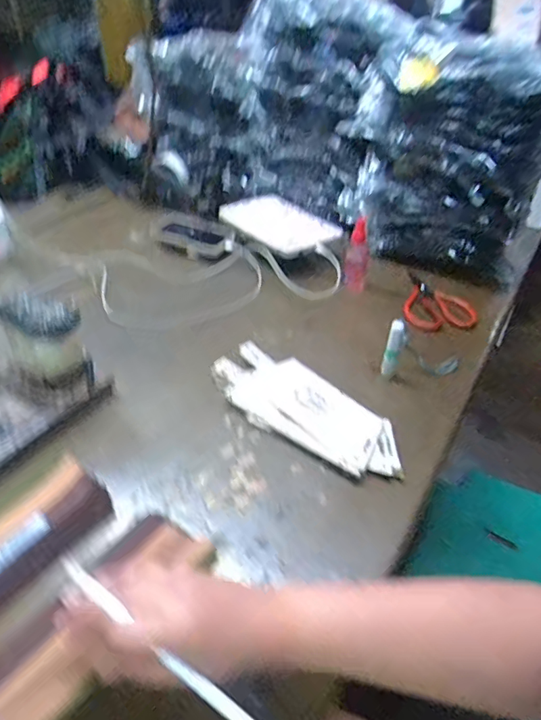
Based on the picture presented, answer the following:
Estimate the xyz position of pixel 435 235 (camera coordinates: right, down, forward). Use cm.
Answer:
(28.5, -21.6, 88.0)

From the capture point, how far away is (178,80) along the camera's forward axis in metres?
1.066

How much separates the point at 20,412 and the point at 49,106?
0.933 metres

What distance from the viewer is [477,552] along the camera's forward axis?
0.869 metres

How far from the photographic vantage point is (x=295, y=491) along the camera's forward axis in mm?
542

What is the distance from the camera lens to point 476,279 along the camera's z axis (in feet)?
3.046

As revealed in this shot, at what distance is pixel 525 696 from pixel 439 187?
0.704 meters

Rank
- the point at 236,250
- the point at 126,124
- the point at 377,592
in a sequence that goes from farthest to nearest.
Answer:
the point at 126,124
the point at 236,250
the point at 377,592

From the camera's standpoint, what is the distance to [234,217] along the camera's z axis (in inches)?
43.70

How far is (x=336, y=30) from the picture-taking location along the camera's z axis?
0.859 metres

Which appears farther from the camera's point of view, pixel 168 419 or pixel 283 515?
pixel 168 419

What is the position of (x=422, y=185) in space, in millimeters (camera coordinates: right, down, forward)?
(250, -287, 836)

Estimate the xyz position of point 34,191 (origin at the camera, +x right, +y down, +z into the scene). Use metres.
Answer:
(-0.560, -0.401, 1.207)

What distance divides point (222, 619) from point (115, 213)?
1110 millimetres

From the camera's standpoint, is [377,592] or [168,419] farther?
[168,419]

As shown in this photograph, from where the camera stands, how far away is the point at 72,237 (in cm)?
125.7

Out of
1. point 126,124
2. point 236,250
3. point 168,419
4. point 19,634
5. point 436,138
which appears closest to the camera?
point 19,634

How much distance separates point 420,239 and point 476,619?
0.691 metres

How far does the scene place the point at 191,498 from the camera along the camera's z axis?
53.4 centimetres

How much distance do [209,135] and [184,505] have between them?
2.836ft

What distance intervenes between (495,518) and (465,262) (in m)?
0.454

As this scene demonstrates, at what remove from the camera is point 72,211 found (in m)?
1.239

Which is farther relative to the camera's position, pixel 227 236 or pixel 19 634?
pixel 227 236
